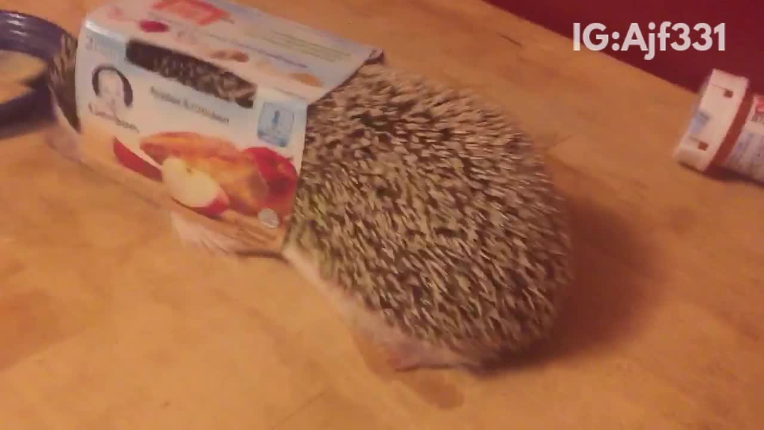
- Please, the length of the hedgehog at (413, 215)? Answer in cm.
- 17.0 cm.
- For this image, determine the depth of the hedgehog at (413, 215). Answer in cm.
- 37.1 cm.
